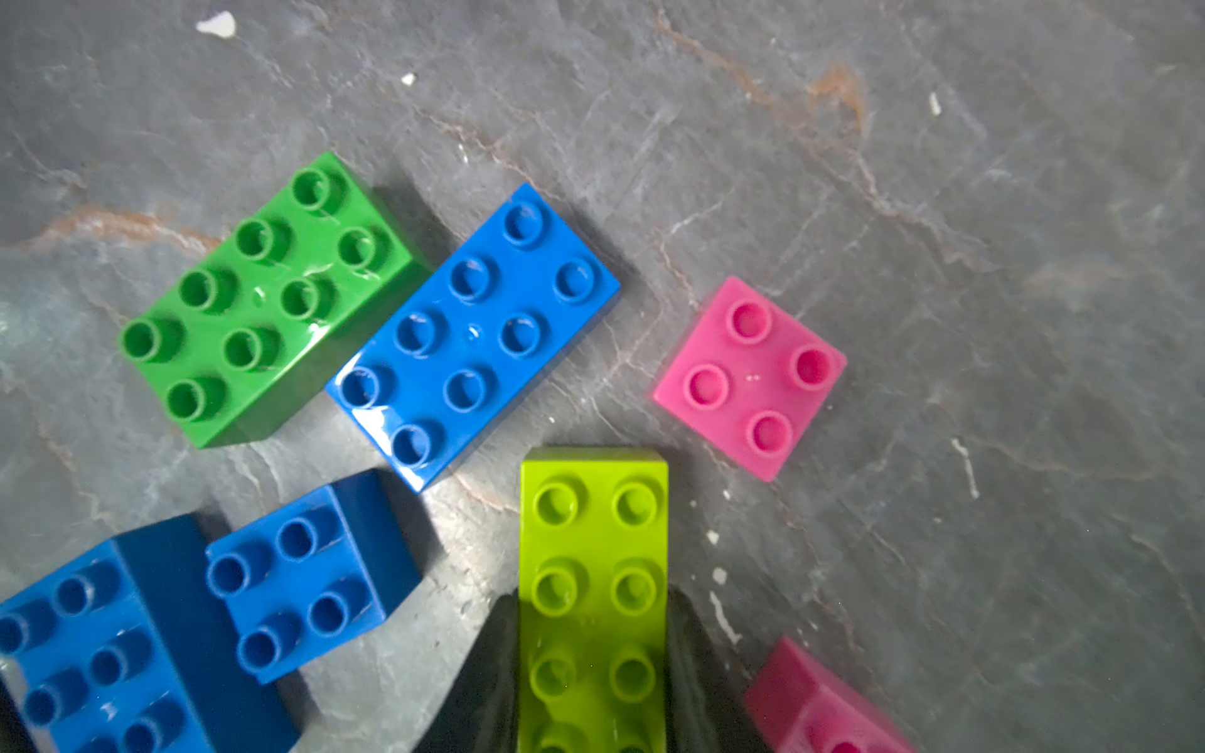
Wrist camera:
Q: Ignore everything else; how wide is the pink square brick seen at <750, 377>? A rough figure will do.
A: It's about 32 mm across.
Q: Report the depth value at the lime brick seen at <593, 521>. A rough figure will do.
A: 89 mm.
